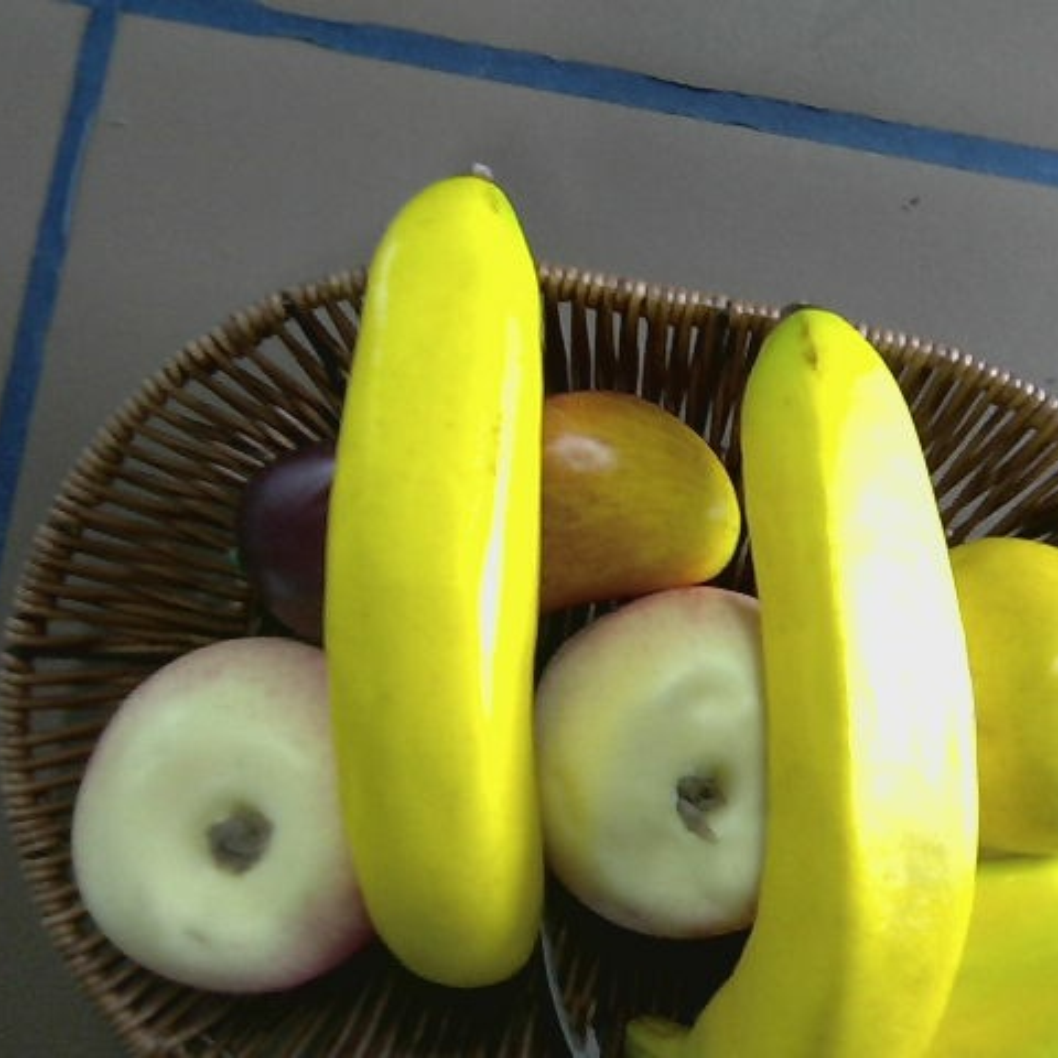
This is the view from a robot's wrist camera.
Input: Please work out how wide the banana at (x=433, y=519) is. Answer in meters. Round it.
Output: 0.04 meters
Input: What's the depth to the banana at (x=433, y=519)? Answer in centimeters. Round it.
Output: 19 centimeters
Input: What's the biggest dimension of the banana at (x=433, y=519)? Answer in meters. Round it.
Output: 0.17 meters
